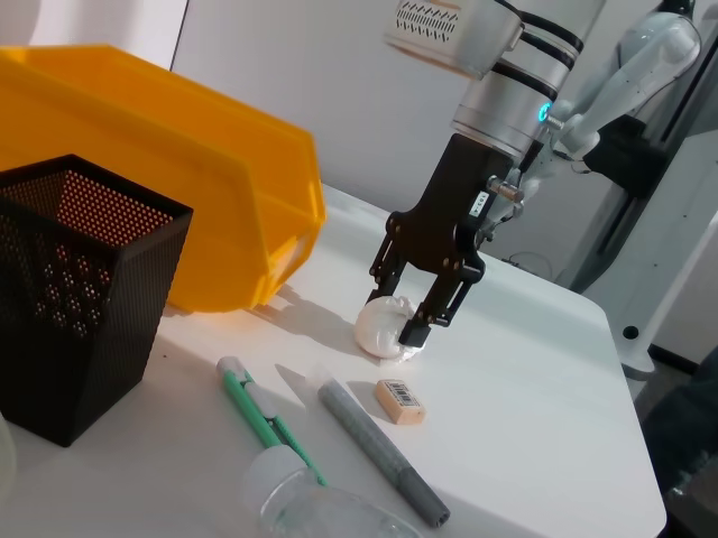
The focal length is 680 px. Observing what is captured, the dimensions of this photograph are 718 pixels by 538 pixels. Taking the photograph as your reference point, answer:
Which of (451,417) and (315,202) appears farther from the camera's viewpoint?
(315,202)

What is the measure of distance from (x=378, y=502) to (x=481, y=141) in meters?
0.232

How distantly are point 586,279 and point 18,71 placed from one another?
6.341ft

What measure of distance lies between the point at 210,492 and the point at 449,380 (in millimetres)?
234

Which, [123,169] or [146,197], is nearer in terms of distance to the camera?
[146,197]

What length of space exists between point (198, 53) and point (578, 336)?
1.845ft

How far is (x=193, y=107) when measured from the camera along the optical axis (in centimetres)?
53.5

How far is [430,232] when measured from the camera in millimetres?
466

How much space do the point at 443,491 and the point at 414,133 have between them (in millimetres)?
545

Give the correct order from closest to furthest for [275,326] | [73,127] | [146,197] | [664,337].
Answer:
[146,197]
[73,127]
[275,326]
[664,337]

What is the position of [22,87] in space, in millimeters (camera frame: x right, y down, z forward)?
(-199, -112, 419)

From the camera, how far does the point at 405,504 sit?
1.233 ft

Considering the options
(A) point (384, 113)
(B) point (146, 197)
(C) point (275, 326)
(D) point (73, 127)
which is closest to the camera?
(B) point (146, 197)

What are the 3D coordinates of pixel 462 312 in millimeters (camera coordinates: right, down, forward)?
(105, 38, 645)

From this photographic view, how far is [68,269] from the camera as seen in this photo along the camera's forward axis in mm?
294

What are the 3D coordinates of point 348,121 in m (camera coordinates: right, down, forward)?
(-0.004, -0.189, 0.859)

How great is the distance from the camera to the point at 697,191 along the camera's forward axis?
1.898 metres

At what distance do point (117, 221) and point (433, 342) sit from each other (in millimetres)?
293

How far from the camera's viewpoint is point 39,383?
12.48 inches

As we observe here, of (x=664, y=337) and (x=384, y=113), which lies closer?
(x=384, y=113)

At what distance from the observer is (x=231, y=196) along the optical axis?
42.0cm

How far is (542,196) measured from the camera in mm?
2252

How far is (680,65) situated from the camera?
68.71 inches
